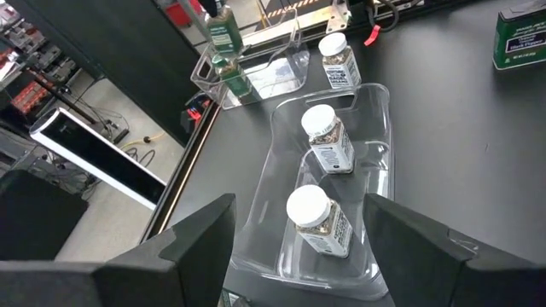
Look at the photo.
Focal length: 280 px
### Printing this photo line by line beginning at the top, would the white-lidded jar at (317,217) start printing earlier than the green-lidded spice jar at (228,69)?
No

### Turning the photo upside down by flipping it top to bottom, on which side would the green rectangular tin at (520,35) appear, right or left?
Right

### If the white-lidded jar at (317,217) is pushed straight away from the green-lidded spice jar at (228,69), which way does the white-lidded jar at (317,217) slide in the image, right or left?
Right

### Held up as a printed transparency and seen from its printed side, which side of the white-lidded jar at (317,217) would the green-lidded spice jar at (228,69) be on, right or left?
Left

